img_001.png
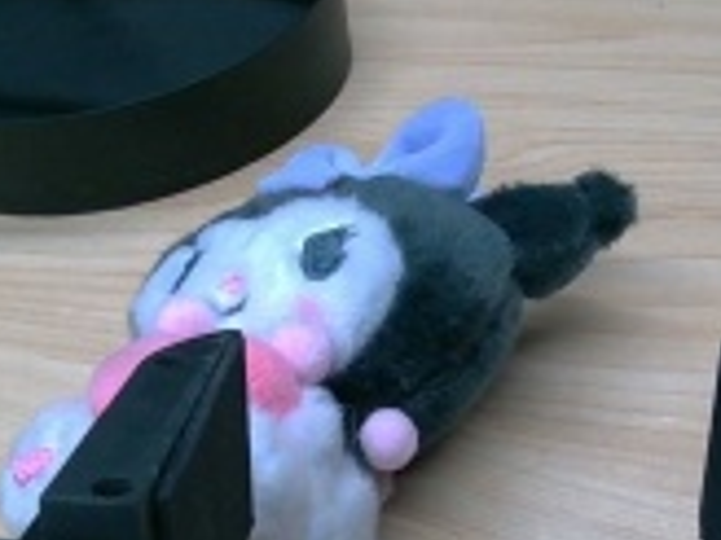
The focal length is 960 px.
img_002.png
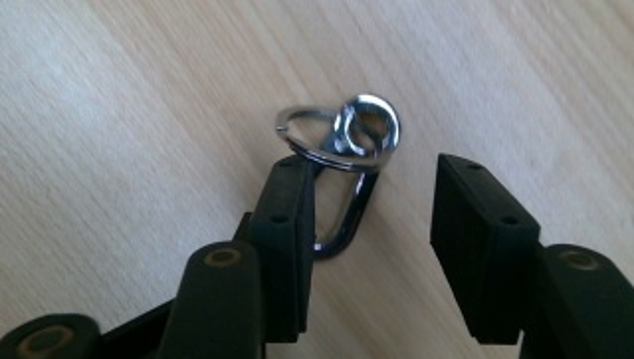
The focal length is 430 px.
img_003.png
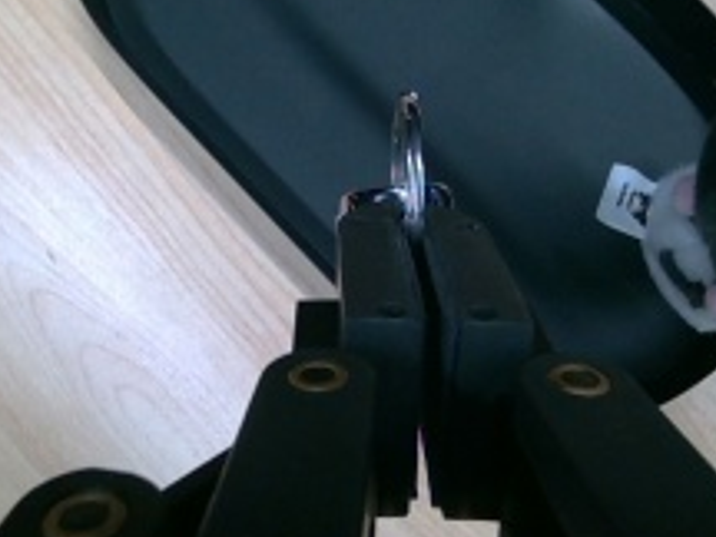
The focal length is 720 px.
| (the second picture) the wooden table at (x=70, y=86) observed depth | 11.6cm. |
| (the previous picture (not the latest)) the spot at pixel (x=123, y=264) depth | 12.0cm. |
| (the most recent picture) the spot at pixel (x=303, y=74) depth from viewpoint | 27.5cm. |
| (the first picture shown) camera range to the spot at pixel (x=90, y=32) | 37.2cm. |
